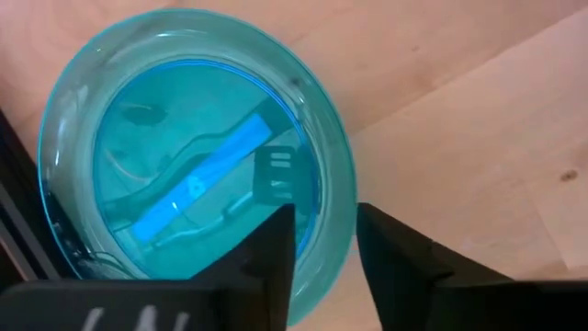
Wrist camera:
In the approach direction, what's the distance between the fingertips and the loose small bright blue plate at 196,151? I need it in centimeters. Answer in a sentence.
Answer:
In the gripper's forward direction, the gap from the tips to the loose small bright blue plate at 196,151 measures 4.3 cm.
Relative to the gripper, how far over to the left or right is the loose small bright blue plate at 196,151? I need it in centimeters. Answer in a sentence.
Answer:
Taken left-right from the claw, the loose small bright blue plate at 196,151 is located 5.9 cm to the left.
